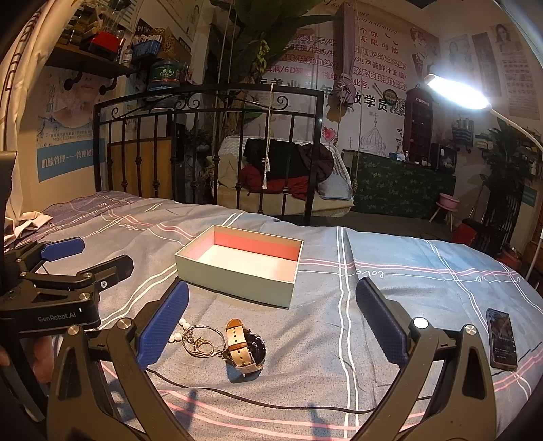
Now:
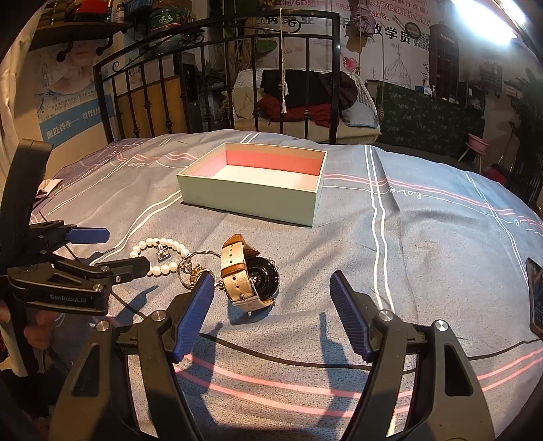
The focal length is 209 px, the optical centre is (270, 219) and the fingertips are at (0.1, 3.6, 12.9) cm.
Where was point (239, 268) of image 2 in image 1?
[242, 345]
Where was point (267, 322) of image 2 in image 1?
[259, 380]
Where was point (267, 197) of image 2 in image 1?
[252, 284]
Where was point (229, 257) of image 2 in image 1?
[234, 337]
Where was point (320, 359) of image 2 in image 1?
[300, 404]
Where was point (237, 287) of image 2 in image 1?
[240, 358]
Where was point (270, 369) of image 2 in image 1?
[264, 411]
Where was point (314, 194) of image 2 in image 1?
[291, 284]
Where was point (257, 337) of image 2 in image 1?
[253, 390]
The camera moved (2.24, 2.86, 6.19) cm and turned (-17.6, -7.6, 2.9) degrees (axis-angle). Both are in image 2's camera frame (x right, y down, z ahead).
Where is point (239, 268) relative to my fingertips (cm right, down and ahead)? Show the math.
Same point in image 1: (242, 345)
Lens distortion: too large to triangulate
Estimated depth: about 12.7 cm
Right of the camera: about -2.0 cm
Down from the camera: about 3.1 cm
Offset = (right, down, depth) - fingertips = (-2.0, 3.1, 12.7) - (0.1, 3.6, 12.9) = (-2.1, -0.5, -0.2) cm
Is that point where the fingertips would close? maybe
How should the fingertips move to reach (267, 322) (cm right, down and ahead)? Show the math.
Same point in image 1: (259, 380)
Lens distortion: too large to triangulate
Estimated depth: about 14.0 cm
Right of the camera: about -0.3 cm
Down from the camera: about 7.5 cm
Offset = (right, down, depth) - fingertips = (-0.3, 7.5, 14.0) - (0.1, 3.6, 12.9) = (-0.4, 3.9, 1.1) cm
Is that point where the fingertips would close? no
